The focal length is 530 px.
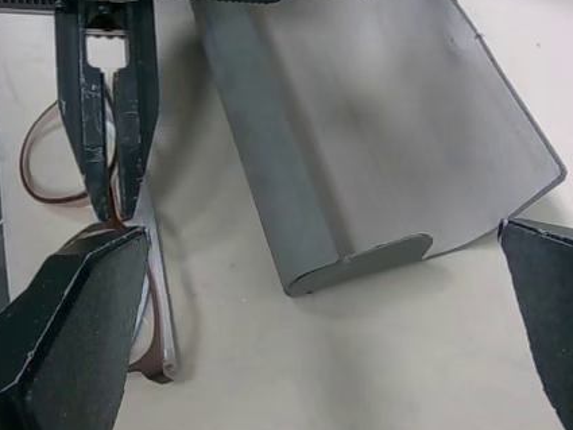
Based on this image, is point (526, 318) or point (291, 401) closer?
point (526, 318)

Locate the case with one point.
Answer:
(379, 117)

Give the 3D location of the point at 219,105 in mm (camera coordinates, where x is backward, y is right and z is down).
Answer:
(-209, -27, -43)

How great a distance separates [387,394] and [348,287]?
0.121ft

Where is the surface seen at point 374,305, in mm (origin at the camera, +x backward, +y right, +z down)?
(-189, 31, 32)

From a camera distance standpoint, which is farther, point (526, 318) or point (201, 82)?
point (201, 82)

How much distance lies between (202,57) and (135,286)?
5.66 inches

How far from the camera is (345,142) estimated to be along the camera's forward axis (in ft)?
0.59

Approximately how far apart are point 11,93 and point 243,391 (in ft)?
0.44

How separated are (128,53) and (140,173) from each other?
0.129 ft

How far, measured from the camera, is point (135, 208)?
6.83 inches

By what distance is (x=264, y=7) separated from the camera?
19.6 cm

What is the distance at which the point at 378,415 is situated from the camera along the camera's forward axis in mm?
174

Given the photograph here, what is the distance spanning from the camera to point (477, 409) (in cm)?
17.8

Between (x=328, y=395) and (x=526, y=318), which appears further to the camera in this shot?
(x=328, y=395)

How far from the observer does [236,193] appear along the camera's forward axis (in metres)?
0.20

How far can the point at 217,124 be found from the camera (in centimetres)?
21.1

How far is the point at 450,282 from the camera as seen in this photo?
0.19 metres
